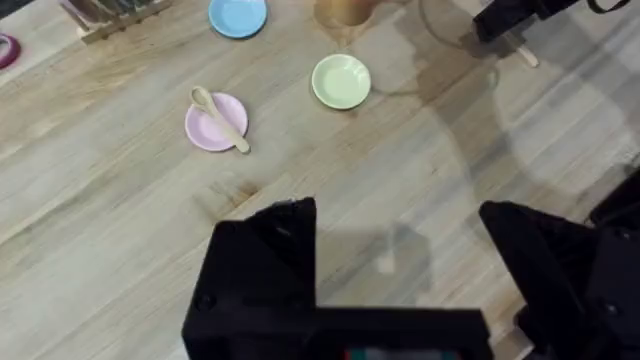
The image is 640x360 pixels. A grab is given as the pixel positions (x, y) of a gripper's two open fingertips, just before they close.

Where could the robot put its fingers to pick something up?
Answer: [[186, 140], [248, 108]]

